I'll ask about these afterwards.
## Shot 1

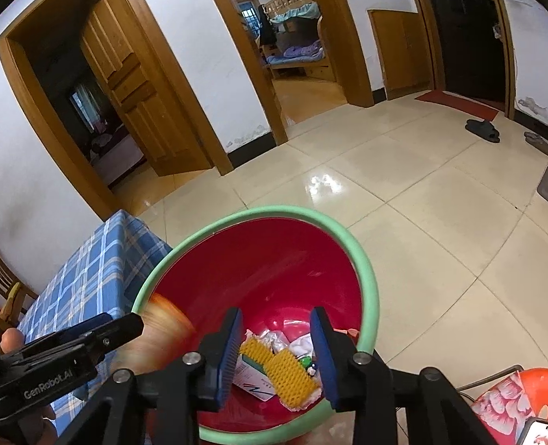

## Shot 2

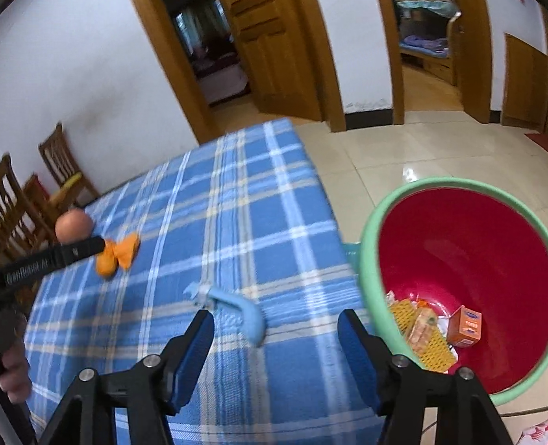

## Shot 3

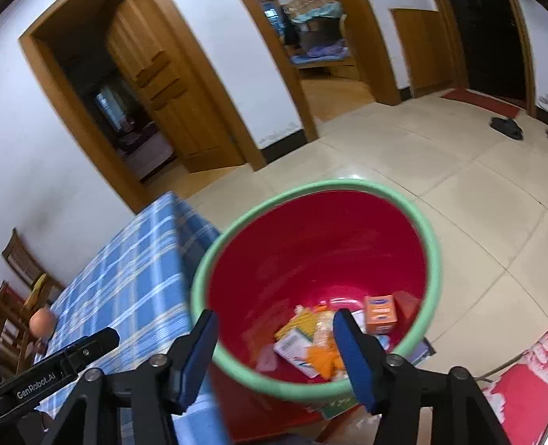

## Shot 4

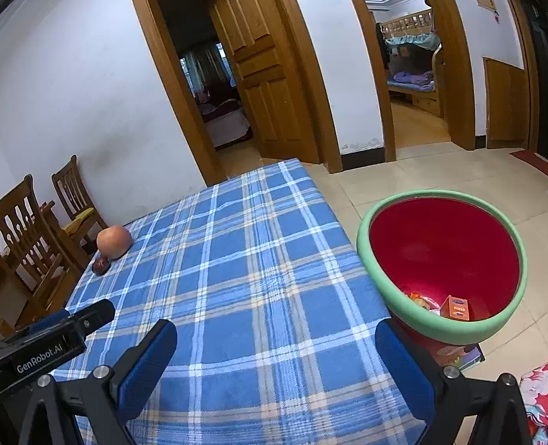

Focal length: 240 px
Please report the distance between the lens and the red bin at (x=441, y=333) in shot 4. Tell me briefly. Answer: Roughly 17 centimetres from the viewpoint.
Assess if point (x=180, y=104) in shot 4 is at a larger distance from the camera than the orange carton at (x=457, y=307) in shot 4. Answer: Yep
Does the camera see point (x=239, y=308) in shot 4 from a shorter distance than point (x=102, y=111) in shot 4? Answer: Yep
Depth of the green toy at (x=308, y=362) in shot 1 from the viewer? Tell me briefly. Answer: 32 centimetres from the camera.
